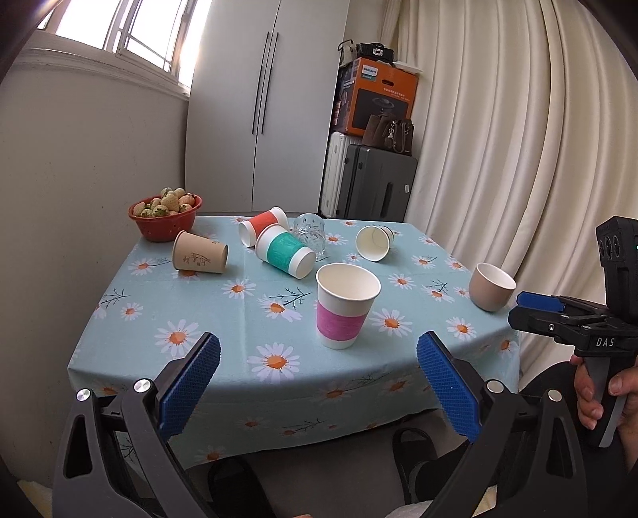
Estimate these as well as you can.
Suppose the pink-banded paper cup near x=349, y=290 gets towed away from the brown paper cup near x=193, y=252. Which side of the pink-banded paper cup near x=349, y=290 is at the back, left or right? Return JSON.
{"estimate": "left"}
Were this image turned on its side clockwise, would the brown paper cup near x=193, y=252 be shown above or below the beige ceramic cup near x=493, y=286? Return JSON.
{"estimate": "above"}
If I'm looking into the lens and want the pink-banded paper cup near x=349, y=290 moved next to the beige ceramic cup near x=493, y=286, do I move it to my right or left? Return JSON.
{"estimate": "left"}
